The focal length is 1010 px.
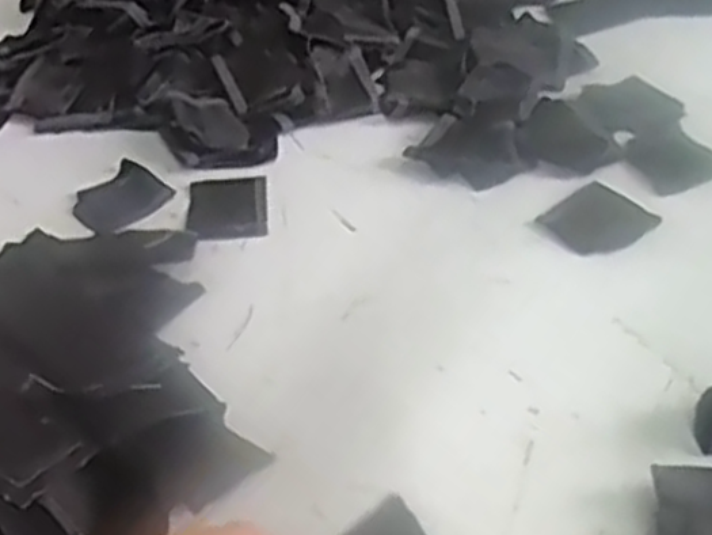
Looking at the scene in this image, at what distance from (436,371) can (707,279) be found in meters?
0.16

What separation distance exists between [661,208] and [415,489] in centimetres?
23.9

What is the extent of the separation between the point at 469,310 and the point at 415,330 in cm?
3.2

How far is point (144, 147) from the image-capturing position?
651 mm

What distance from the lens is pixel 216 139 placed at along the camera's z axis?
636mm

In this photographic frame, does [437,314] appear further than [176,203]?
No

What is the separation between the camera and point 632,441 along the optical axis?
1.519ft

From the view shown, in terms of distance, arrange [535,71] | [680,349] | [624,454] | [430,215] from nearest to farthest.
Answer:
[624,454], [680,349], [430,215], [535,71]

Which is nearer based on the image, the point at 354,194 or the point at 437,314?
the point at 437,314

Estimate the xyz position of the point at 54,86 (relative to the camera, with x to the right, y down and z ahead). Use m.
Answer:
(-0.208, -0.125, 0.692)

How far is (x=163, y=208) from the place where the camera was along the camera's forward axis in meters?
0.61

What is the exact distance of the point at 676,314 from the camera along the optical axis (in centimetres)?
52.2

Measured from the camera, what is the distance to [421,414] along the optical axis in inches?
19.00

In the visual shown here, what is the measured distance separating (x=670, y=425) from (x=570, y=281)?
4.16 inches

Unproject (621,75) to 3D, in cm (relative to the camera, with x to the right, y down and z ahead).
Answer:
(17.9, -12.9, 67.9)

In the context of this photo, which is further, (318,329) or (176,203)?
(176,203)

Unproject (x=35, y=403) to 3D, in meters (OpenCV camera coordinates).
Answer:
(-0.141, 0.060, 0.441)

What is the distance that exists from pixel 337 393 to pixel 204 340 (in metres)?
0.08

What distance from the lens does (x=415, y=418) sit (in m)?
0.48

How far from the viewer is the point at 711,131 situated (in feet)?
2.09

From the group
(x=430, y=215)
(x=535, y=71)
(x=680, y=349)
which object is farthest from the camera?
(x=535, y=71)

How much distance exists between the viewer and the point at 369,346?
0.52 metres

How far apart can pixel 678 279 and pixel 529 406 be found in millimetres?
121
